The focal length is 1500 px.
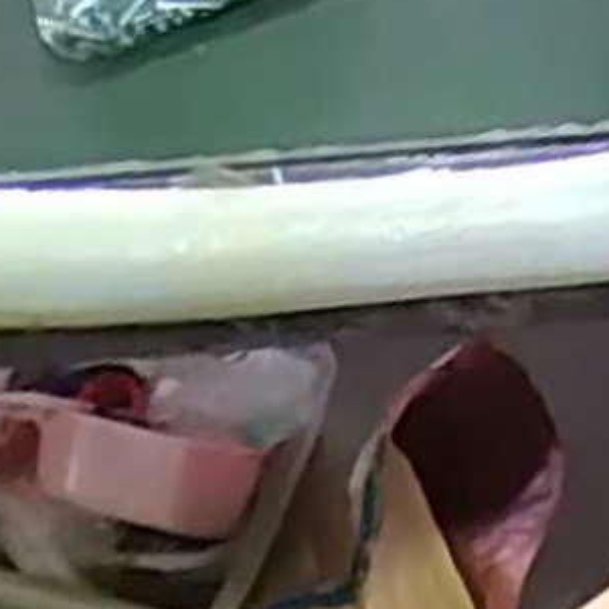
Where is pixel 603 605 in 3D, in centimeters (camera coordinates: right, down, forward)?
(9.1, 9.2, 46.4)

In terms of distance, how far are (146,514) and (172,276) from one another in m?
0.911

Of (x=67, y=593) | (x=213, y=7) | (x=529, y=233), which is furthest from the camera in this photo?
(x=67, y=593)

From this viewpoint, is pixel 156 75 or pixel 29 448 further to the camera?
pixel 29 448

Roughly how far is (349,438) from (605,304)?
0.917 m

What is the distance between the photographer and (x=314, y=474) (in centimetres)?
173.2

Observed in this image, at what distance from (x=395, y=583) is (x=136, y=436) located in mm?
453

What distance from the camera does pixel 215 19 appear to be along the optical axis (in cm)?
97.4

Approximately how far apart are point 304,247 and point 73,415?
947 mm

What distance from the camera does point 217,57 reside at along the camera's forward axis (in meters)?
0.977

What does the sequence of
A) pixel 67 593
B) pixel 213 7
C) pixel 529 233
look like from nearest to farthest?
1. pixel 529 233
2. pixel 213 7
3. pixel 67 593

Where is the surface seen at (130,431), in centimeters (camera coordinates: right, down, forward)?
(-19.2, 14.0, 170.9)

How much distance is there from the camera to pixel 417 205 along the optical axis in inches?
31.83

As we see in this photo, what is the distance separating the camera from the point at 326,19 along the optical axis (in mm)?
993

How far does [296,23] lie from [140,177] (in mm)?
187

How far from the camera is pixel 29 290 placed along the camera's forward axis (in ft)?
2.751

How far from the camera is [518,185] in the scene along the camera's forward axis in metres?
0.806

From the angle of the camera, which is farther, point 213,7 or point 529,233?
point 213,7

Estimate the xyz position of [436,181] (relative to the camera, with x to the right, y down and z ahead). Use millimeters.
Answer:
(72, -68, 819)

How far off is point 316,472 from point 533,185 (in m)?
0.972

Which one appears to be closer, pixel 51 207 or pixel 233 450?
pixel 51 207

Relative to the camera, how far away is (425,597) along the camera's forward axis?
1314 mm

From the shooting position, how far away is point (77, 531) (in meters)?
1.694
